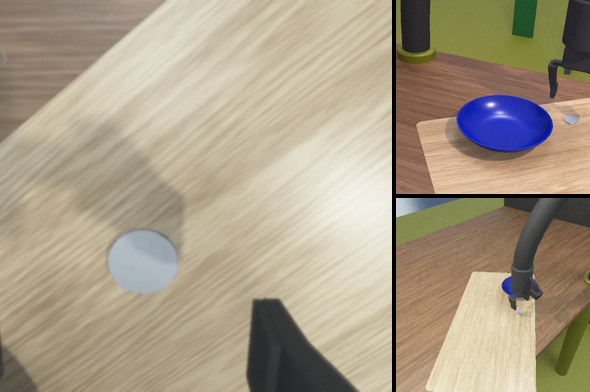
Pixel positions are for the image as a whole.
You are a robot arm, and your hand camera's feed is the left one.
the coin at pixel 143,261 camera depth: 15 cm
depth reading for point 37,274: 15 cm
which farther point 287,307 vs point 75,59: Point 287,307
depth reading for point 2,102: 13 cm
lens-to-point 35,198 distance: 14 cm
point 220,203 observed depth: 14 cm
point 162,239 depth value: 14 cm
